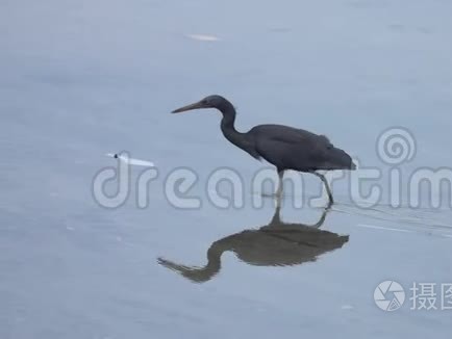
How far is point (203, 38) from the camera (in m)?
22.453
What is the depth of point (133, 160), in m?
17.094
